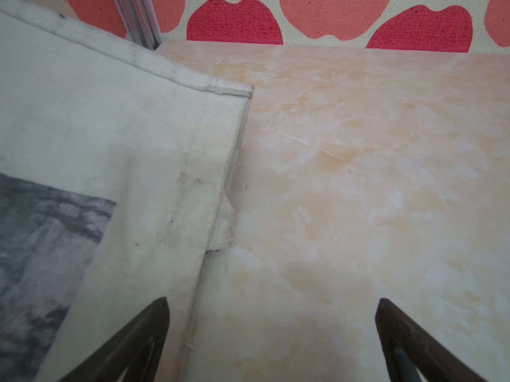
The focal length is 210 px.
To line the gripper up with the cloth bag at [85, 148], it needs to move 0.099m left.
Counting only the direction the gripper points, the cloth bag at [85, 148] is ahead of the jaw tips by 0.048m.
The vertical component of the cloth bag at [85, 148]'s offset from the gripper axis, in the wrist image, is 0.054m up.
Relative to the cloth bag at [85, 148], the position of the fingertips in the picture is lower.
